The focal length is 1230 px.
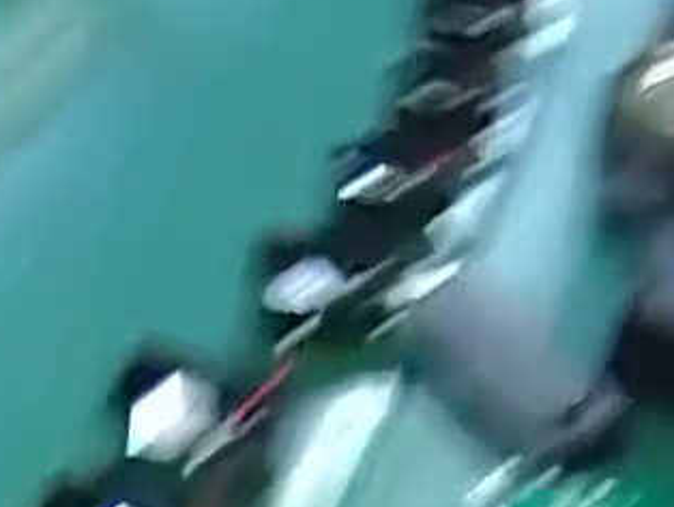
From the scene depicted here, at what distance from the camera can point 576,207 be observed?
0.612 m

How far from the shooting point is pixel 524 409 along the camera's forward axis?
0.541 m

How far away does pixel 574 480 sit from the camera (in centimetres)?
48.0

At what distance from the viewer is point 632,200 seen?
0.596 metres

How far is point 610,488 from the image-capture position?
1.550 feet

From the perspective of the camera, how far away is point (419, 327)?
21.53 inches

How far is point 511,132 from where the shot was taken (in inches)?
26.33

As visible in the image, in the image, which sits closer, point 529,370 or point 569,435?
point 569,435

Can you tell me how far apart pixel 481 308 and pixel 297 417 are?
10.2 centimetres

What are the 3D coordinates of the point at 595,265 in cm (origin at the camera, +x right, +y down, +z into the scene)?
(12.5, 0.6, 58.7)

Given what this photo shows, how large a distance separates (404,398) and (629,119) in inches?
7.95

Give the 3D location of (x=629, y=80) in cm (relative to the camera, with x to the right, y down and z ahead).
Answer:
(15.5, -9.1, 63.5)

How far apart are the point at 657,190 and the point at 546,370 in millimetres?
115

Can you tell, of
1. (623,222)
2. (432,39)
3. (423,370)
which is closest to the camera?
(423,370)

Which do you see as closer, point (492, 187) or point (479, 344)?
point (479, 344)

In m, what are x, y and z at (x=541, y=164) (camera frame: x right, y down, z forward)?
(0.107, -0.047, 0.636)

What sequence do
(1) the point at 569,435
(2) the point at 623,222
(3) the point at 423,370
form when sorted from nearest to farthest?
(1) the point at 569,435
(3) the point at 423,370
(2) the point at 623,222

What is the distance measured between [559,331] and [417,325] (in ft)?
0.225

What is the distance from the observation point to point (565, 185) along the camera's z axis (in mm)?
623

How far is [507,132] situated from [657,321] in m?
0.217

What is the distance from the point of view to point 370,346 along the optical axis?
1.761ft

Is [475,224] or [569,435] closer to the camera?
[569,435]

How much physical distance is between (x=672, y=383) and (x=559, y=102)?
22.5cm
